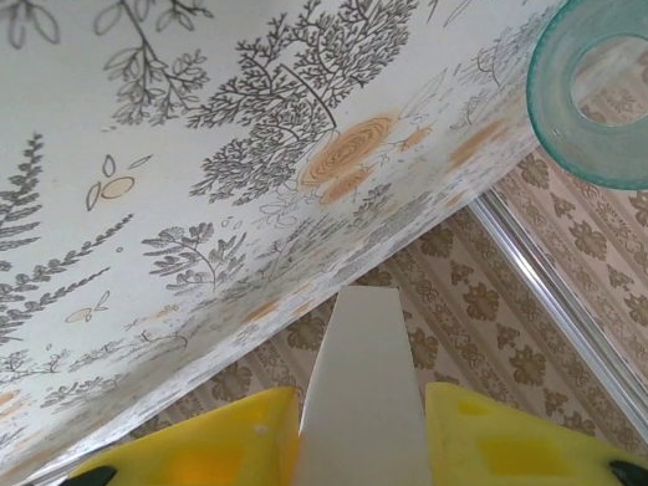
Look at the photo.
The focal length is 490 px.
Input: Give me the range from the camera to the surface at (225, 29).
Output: Somewhere near 8.0 cm.
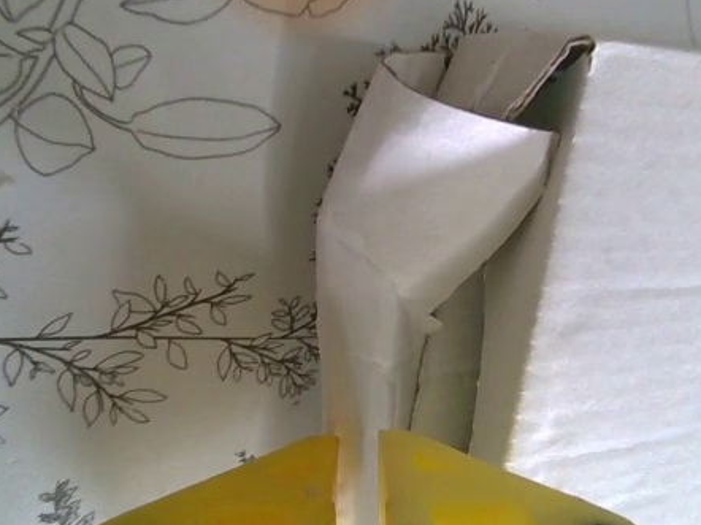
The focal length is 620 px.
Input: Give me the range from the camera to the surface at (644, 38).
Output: Somewhere near 11.9 cm.
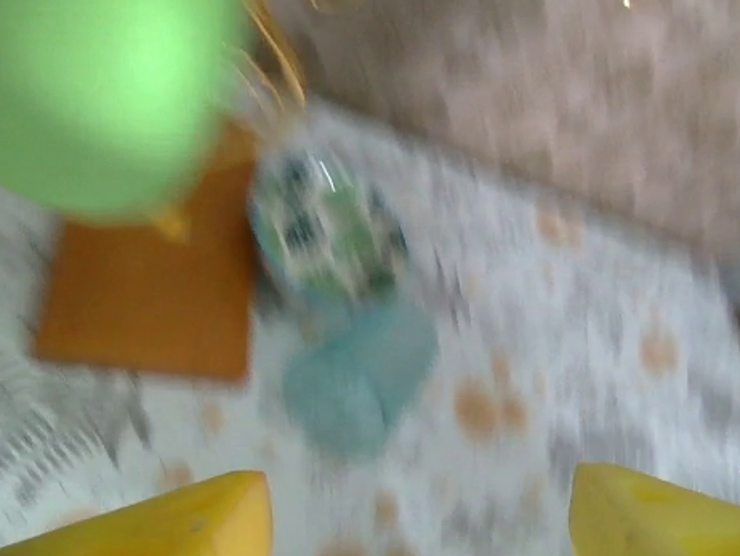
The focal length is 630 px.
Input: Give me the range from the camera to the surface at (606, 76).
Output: Somewhere near 57.1 cm.
